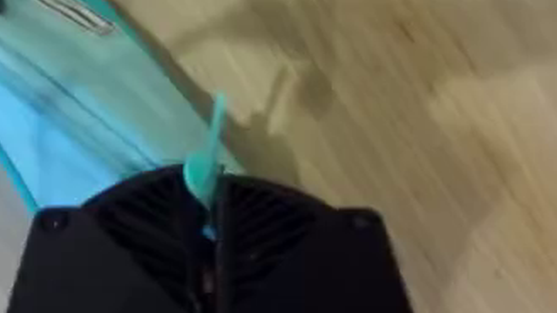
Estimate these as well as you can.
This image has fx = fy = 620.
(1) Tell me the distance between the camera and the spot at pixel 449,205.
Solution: 30 centimeters
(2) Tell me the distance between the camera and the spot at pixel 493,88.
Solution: 29 centimeters
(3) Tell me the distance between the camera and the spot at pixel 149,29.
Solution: 28 centimeters
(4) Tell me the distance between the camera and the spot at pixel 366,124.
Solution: 29 centimeters
